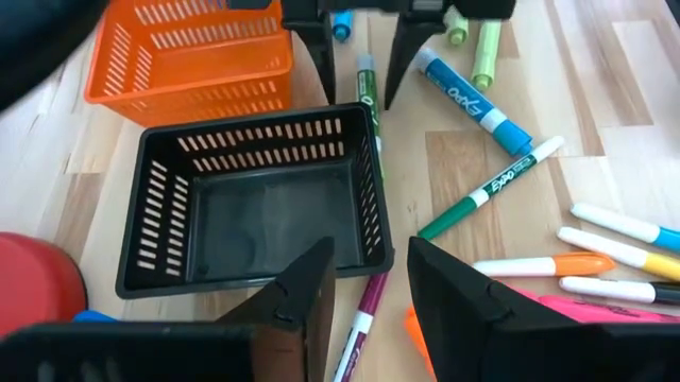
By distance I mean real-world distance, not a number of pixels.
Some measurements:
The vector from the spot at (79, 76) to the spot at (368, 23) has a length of 28 centimetres.
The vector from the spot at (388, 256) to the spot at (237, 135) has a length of 13 centimetres.
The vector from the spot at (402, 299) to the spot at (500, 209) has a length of 10 centimetres.
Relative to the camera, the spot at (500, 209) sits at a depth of 25 centimetres.
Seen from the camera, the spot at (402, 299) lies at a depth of 23 centimetres.
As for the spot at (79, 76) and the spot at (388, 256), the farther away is the spot at (79, 76).
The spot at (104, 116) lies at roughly 31 centimetres from the camera.
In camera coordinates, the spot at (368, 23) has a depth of 33 centimetres.
